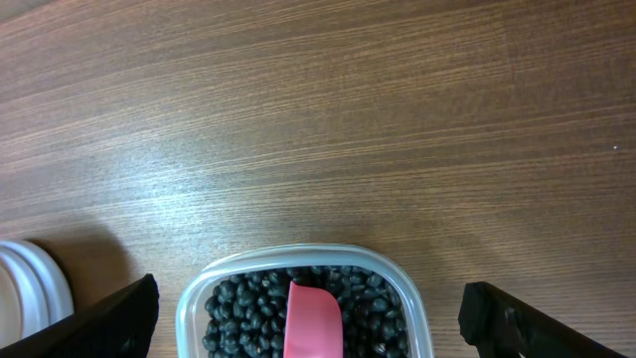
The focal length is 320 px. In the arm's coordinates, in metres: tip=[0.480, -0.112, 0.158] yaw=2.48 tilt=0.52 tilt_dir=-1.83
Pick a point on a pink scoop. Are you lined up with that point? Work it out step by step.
Pink scoop: at (314, 318)
Where the gripper would land: (351, 245)
Offset right in the image ≈ -0.022 m
Offset up in the image ≈ -0.044 m
Image right, in the arm's axes = (cos(yaw), sin(yaw)) = (cos(2.48), sin(2.48)) = (-0.789, 0.614)
Image up, in the arm's axes = (-sin(yaw), cos(yaw)) = (-0.614, -0.789)
Move = offset right * image right + offset up * image up = -0.022 * (-0.789, 0.614) + (-0.044) * (-0.614, -0.789) = (0.044, 0.021) m
Target = tip + move = (0.480, -0.112) + (0.044, 0.021) = (0.524, -0.091) m
Length of the move = sqrt(0.044^2 + 0.021^2) = 0.049 m
Lined up (within 0.02 m)? 0.049 >= 0.02, so no
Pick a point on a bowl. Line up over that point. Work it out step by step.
Bowl: at (296, 255)
Where the gripper would land: (351, 245)
Offset right in the image ≈ -0.034 m
Offset up in the image ≈ -0.007 m
Image right, in the arm's axes = (cos(yaw), sin(yaw)) = (cos(2.48), sin(2.48)) = (-0.789, 0.614)
Image up, in the arm's axes = (-sin(yaw), cos(yaw)) = (-0.614, -0.789)
Move = offset right * image right + offset up * image up = -0.034 * (-0.789, 0.614) + (-0.007) * (-0.614, -0.789) = (0.031, -0.015) m
Target = tip + move = (0.480, -0.112) + (0.031, -0.015) = (0.511, -0.127) m
Length of the move = sqrt(0.031^2 + (-0.015)^2) = 0.034 m
Lined up before the move (within 0.02 m)? 0.034 >= 0.02, so no
